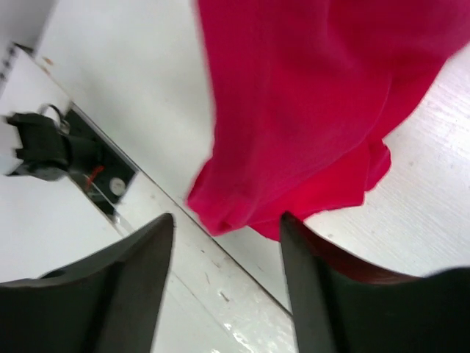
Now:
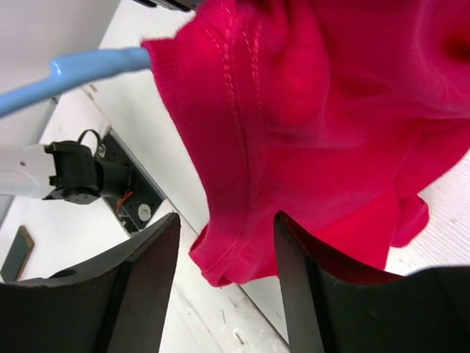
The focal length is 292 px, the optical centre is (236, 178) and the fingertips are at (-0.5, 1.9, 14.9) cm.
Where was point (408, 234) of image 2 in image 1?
[375, 178]
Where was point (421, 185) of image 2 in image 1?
[386, 132]
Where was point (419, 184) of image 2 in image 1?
[385, 130]
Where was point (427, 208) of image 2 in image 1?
[389, 153]
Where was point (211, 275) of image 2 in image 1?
[210, 220]
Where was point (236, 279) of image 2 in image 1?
[236, 222]
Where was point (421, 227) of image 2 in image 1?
[385, 171]
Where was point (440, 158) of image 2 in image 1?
[402, 106]
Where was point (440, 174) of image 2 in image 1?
[400, 122]
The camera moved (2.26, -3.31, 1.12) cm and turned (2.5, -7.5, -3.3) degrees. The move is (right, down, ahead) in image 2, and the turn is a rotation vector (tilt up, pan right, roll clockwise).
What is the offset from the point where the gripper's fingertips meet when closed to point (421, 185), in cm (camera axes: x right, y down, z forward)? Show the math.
Same point in image 1: (386, 132)
Lens distortion: small
Corrected for the turn = (386, 132) rotated by (-2.5, 7.5, 3.3) degrees = (439, 152)
Shift in y = 152 - 185 = -33 px
Pixels from centre = 152 - 178 = -26 px
Depth = (focal length * move down - pixels from centre * move ahead) / shift = (292 * (-3.31) - (-26) * 1.12) / (-33) = (-966.52 - (-29.12)) / (-33) = -937.4 / (-33) = 28.4 cm
Right of the camera ~ 18.3 cm
Down from the camera ~ 0.7 cm
Offset = (right, down, depth) - fingertips = (18.3, 0.7, 28.4) - (-0.5, 1.9, 14.9) = (18.8, -1.2, 13.5) cm
Between the fingers? no
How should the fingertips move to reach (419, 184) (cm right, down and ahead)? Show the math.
Same point in image 1: (385, 130)
Lens distortion: small
Corrected for the turn = (385, 130) rotated by (-2.5, 7.5, 3.3) degrees = (438, 150)
Shift in y = 150 - 184 = -34 px
Pixels from centre = 150 - 178 = -28 px
Depth = (focal length * move down - pixels from centre * move ahead) / shift = (292 * (-3.31) - (-28) * 1.12) / (-34) = (-966.52 - (-31.36)) / (-34) = -935.16 / (-34) = 27.5 cm
Right of the camera ~ 17.5 cm
Down from the camera ~ 0.5 cm
Offset = (right, down, depth) - fingertips = (17.5, 0.5, 27.5) - (-0.5, 1.9, 14.9) = (18.0, -1.4, 12.6) cm
Between the fingers? no
